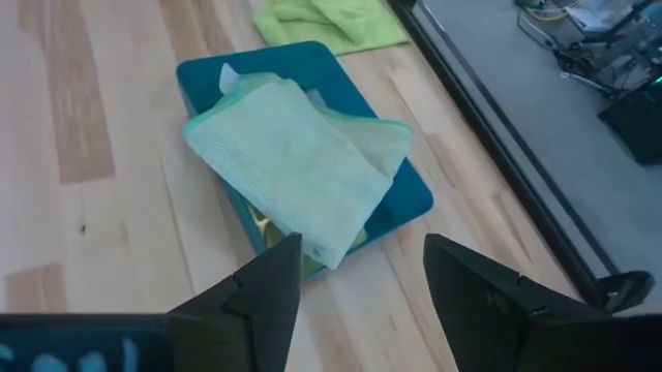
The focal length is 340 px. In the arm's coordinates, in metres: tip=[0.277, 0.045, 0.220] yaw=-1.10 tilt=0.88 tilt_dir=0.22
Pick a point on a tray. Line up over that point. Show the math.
Tray: pixel (408, 202)
Spot straight below the gripper: (269, 322)
Offset right in the image ≈ 0.139 m
Offset up in the image ≈ 0.130 m
Image right, in the arm's axes = (cos(yaw), sin(yaw)) = (cos(-1.10), sin(-1.10)) = (0.454, -0.891)
Image up, in the arm's axes = (-sin(yaw), cos(yaw)) = (0.891, 0.454)
Move = offset right * image right + offset up * image up = 0.139 * (0.454, -0.891) + 0.130 * (0.891, 0.454) = (0.179, -0.065) m
Goal = tip + move = (0.277, 0.045) + (0.179, -0.065) = (0.456, -0.020) m
Distance to move = sqrt(0.179^2 + (-0.065)^2) = 0.190 m
Lined up to begin with (within 0.02 m)? 0.190 >= 0.02, so no
